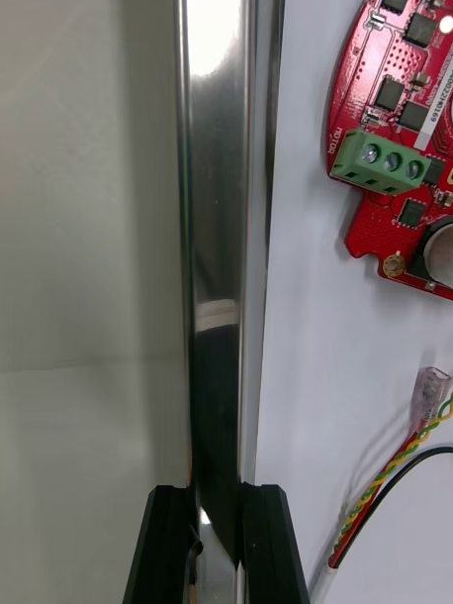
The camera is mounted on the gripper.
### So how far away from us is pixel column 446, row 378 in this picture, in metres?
Approximately 0.13 m.

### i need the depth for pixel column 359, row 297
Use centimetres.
Approximately 12 cm.

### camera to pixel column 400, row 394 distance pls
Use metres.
Approximately 0.13 m.

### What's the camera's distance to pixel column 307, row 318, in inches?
Approximately 4 in.

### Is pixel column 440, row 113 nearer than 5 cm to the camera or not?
No.

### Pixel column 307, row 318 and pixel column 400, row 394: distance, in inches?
Approximately 2 in.

